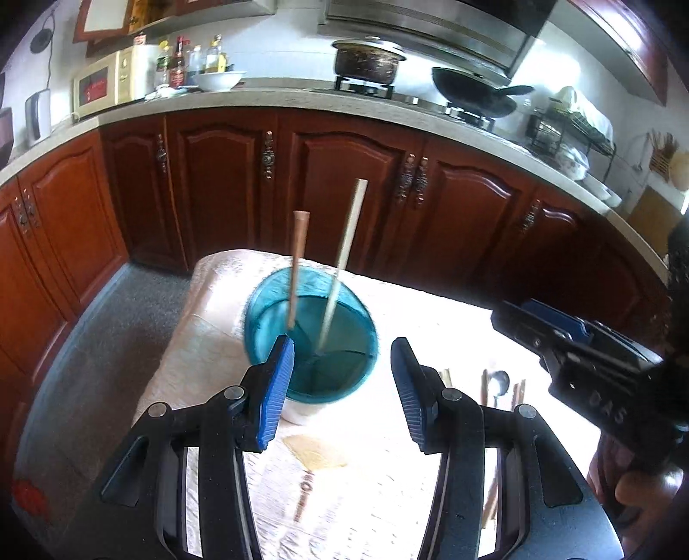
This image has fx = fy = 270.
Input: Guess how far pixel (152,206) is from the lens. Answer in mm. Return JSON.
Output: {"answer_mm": 808}
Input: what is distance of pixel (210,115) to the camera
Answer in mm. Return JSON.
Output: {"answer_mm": 595}
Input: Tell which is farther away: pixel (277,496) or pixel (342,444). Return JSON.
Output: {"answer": "pixel (342,444)"}
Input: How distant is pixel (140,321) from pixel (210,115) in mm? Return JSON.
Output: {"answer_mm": 840}
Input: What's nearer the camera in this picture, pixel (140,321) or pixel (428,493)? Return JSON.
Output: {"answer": "pixel (428,493)"}
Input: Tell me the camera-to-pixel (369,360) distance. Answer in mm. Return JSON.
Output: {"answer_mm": 226}
